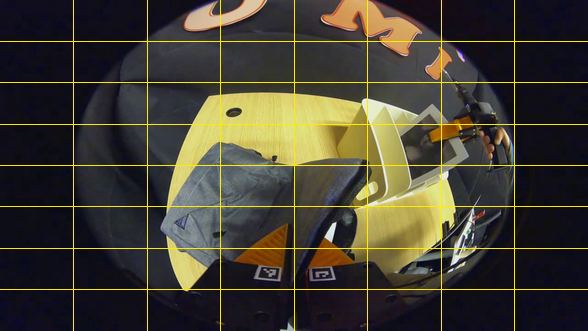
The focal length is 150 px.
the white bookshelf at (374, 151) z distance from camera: 26 cm
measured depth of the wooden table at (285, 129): 46 cm
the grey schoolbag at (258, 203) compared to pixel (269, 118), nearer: the grey schoolbag at (258, 203)
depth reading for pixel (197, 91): 43 cm
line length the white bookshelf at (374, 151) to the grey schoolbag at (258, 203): 27 cm
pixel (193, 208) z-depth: 25 cm
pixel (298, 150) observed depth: 42 cm
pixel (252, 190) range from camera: 30 cm
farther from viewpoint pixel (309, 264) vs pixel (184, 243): pixel (184, 243)
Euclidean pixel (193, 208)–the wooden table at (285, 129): 37 cm
